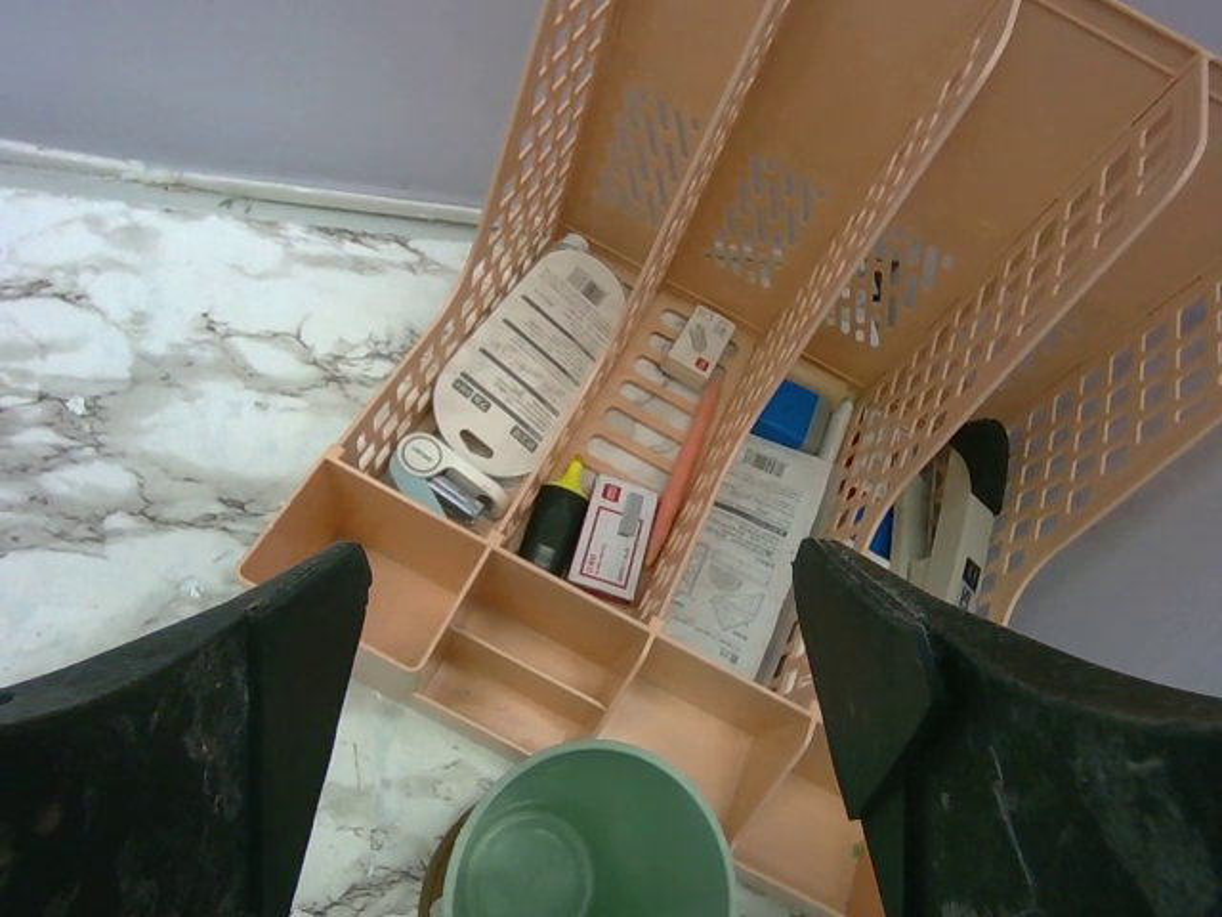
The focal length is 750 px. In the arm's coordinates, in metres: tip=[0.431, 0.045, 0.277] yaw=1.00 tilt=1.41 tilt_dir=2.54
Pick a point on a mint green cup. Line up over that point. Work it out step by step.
Mint green cup: pixel (592, 830)
Spot straight below the gripper: (479, 752)
Offset right in the picture ~ 0.047 m
Offset up in the picture ~ -0.035 m
Picture right, in the arm's axes = (cos(yaw), sin(yaw)) = (cos(1.00), sin(1.00)) = (0.540, 0.841)
Picture up, in the arm's axes = (-sin(yaw), cos(yaw)) = (-0.841, 0.540)
Move = offset right * picture right + offset up * picture up = 0.047 * (0.540, 0.841) + (-0.035) * (-0.841, 0.540) = (0.055, 0.021) m
Goal = tip + move = (0.431, 0.045) + (0.055, 0.021) = (0.486, 0.066) m
Distance to move = sqrt(0.055**2 + 0.021**2) = 0.059 m
Lined up already (within 0.02 m)? 0.059 >= 0.02, so no
